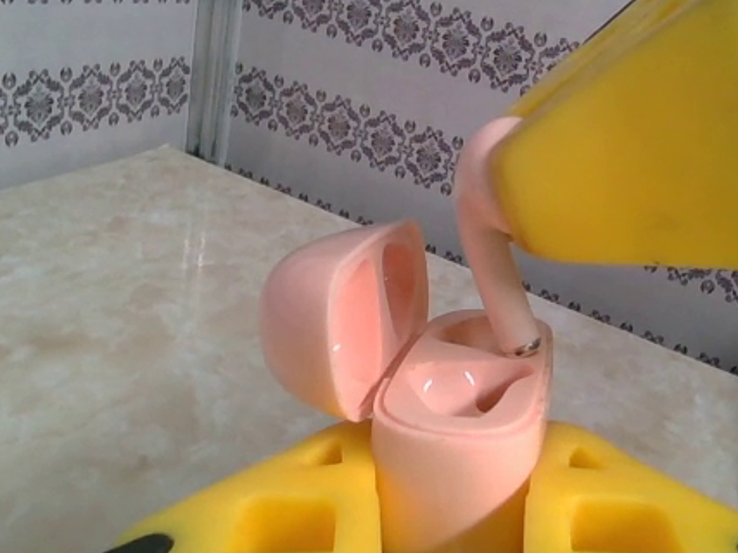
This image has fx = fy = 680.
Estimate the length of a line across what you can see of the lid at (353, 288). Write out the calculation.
Physical span ~ 2.7 cm
Endpoints: (290, 391), (394, 224)
Apparent span = sqrt((394 - 290)**2 + (391 - 224)**2) = 197 px
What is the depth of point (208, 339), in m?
0.50
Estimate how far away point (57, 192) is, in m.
0.65
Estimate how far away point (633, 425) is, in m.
0.52
